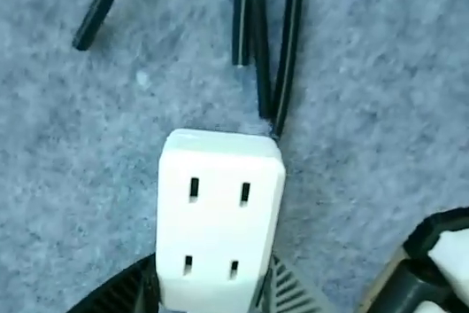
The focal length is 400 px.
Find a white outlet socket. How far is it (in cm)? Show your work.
Location: (221, 222)
Edge pixels: (156, 221), (274, 233)
Size in the image = √((274 - 156)² + (233 - 221)²) = 119 px
Real size ≈ 3.1 cm
Depth = focal length × real size / size in the image = 400 × 3.1 / 119 = 10.4 cm
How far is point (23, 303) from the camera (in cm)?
12.9
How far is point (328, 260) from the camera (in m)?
0.133
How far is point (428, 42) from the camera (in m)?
0.105
